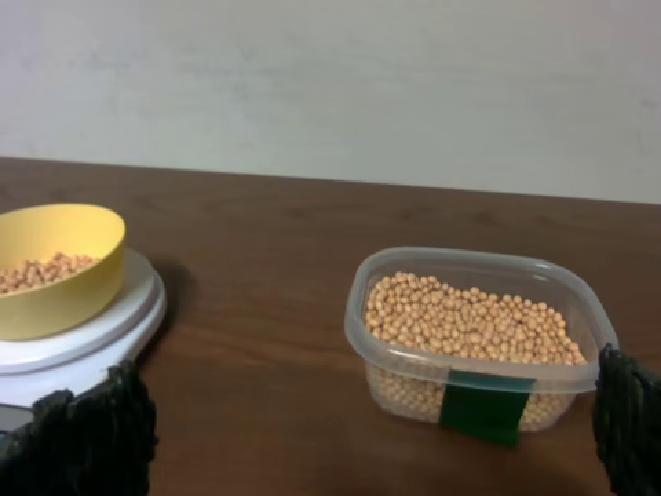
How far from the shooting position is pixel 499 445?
269mm

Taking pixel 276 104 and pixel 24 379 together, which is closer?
pixel 24 379

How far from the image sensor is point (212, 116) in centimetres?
60.6

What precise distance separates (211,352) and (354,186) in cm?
33.2

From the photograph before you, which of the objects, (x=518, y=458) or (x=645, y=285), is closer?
(x=518, y=458)

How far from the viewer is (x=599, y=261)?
0.442m

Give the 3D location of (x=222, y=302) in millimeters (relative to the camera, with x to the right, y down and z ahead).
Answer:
(-93, 47, 398)

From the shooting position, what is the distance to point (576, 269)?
0.431 metres

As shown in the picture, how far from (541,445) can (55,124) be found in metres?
0.710

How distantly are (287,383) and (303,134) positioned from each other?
1.216 ft

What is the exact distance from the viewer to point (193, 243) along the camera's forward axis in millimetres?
486

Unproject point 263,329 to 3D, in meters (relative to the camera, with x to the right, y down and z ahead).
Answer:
(-0.053, 0.066, 0.366)

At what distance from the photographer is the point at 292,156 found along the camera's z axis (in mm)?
614

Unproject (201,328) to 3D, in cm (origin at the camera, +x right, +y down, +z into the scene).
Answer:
(-10.3, 6.5, 36.8)

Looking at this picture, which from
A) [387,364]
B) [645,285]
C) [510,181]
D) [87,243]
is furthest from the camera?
[510,181]

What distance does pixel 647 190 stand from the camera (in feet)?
1.799

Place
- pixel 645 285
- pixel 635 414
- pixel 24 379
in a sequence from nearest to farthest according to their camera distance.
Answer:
pixel 635 414 → pixel 24 379 → pixel 645 285

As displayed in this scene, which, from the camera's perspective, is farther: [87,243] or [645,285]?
[645,285]

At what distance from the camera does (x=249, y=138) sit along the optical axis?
61.1cm

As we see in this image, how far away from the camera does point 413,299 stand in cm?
30.3

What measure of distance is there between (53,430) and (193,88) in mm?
583

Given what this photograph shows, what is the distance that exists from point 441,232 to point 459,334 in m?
0.234

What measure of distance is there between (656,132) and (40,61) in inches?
31.04
